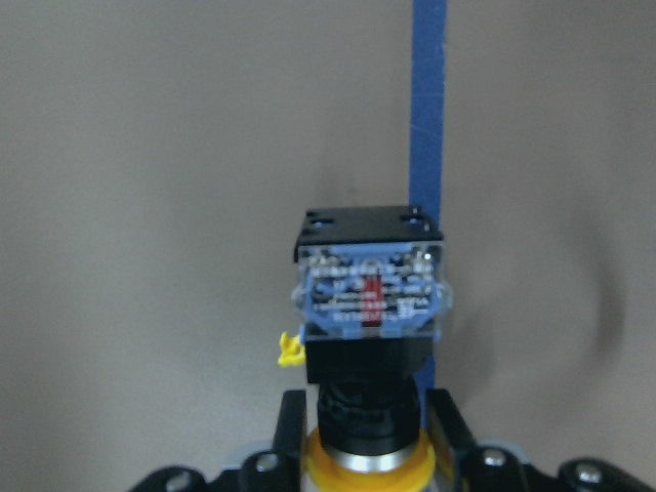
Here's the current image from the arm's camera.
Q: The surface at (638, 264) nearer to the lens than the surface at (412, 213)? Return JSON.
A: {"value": false}
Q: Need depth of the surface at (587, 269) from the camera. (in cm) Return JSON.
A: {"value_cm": 14.7}
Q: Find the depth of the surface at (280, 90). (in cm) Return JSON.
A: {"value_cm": 14.9}
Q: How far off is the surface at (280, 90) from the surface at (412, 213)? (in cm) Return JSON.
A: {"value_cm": 6.1}
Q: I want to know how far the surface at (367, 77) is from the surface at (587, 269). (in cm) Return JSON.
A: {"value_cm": 9.0}
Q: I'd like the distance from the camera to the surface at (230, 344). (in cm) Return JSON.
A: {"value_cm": 16.7}
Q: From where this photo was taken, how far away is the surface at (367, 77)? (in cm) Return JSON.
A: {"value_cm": 14.5}
